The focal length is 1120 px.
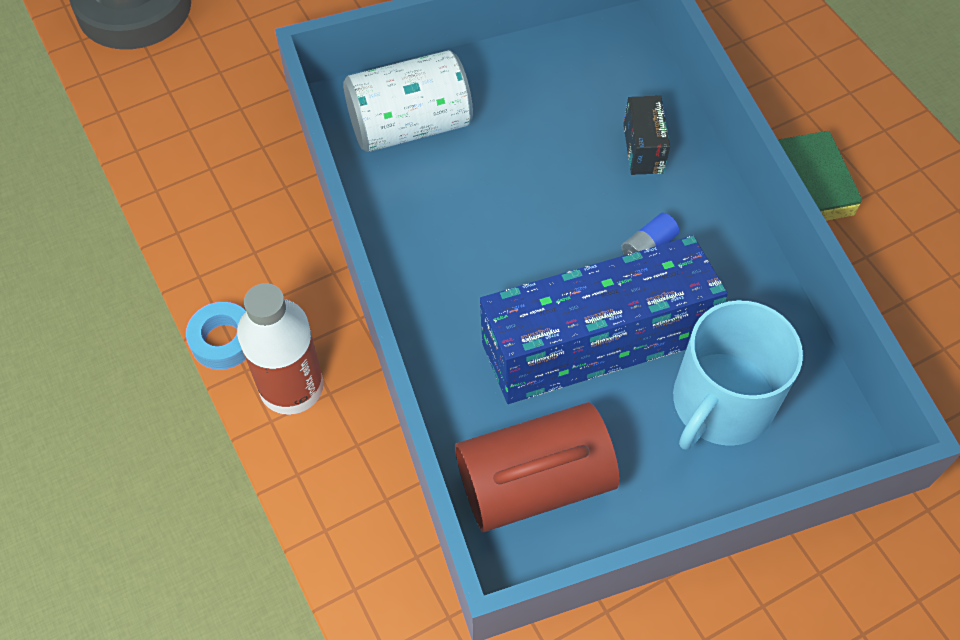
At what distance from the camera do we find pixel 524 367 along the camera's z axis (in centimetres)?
92.0

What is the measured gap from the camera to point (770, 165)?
1018mm

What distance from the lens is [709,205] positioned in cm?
107.0

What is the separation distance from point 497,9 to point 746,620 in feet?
2.10

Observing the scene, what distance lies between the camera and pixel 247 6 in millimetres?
1200

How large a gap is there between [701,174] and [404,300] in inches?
12.47

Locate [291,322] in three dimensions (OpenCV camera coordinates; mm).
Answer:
(-146, 2, 872)

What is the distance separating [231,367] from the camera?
986mm

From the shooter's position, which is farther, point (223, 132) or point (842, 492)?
point (223, 132)

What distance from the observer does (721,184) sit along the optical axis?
3.549ft

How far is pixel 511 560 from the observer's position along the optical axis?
0.90 m

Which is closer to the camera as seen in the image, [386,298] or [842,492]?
[842,492]

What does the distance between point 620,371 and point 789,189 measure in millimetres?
221

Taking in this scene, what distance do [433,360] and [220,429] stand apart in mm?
801

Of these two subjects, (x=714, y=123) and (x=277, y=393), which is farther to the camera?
(x=714, y=123)

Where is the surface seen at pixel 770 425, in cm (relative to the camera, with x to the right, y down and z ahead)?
(24.8, 9.0, 95.7)

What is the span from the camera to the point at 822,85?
114.8 cm
